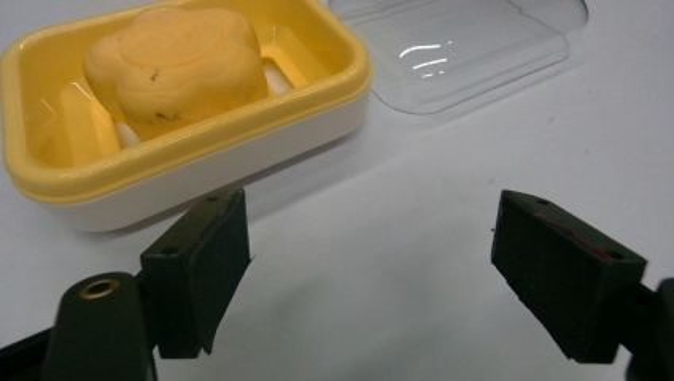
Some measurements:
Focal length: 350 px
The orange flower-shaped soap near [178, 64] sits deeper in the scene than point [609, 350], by 50mm.
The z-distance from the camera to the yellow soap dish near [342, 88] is 128mm.
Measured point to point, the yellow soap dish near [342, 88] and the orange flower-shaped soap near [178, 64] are 57mm apart.
